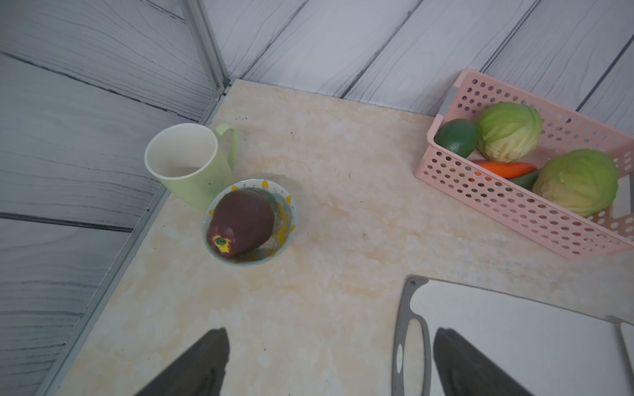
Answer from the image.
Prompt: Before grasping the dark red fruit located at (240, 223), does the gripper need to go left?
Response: Yes.

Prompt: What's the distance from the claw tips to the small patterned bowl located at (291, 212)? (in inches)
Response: 8.3 inches.

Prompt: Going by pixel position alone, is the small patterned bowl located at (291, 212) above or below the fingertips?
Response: Above.

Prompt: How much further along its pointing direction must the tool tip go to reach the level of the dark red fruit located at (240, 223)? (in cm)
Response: 15.7 centimeters.

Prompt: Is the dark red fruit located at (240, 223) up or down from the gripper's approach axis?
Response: Down.

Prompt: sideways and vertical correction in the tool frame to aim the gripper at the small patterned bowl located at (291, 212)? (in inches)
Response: Left 1.5 inches, down 2.2 inches.

